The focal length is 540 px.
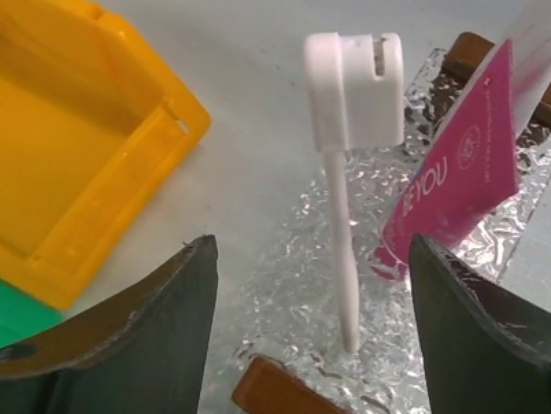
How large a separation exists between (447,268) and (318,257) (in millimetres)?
173

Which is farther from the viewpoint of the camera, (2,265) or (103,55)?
(103,55)

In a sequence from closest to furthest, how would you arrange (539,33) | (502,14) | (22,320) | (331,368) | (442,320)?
(442,320) < (539,33) < (22,320) < (331,368) < (502,14)

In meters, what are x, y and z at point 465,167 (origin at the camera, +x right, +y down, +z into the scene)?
(0.056, -0.012, 0.154)

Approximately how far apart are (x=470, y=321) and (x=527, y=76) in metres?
0.089

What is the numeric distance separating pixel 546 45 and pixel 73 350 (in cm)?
13.9

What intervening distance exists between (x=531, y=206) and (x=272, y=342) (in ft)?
0.465

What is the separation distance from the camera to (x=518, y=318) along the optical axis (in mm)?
87

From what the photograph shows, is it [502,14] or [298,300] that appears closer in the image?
[298,300]

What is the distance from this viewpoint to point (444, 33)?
1.093ft

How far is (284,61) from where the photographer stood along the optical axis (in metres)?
0.330

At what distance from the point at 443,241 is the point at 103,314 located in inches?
5.18

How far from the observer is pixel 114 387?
0.265 ft

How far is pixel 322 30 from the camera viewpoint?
0.336 m

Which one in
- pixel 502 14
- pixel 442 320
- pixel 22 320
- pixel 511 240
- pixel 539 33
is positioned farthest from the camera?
pixel 502 14

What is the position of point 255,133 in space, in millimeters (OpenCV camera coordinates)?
(-11, -43, 315)

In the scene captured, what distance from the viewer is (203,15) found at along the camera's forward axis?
34.2cm

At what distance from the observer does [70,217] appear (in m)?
0.251

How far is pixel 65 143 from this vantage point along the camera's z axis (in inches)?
12.24

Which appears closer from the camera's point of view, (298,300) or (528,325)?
(528,325)

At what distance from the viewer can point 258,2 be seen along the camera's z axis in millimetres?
345

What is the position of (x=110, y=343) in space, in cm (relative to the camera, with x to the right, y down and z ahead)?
(-2.5, 2.0, 8.4)
